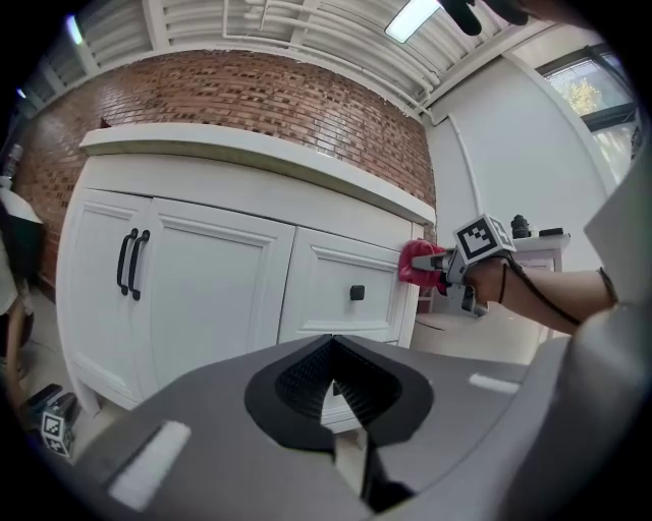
> Depth reading at pixel column 419, row 195? Use cm.
107.4 centimetres
> How far off is pixel column 230, row 136 from whoever took this picture? Use cm.
19.8 centimetres
> 30 centimetres: is pixel column 224, row 304 farther than that from the camera?
no
> Who's farther from the camera here, pixel column 453, row 302 or pixel column 393, row 156?
pixel column 393, row 156
> what depth is pixel column 420, row 147 at
Use cm.
114.5 centimetres
> What's the depth of pixel column 219, row 174 in this frame? Use cm.
23.0 centimetres
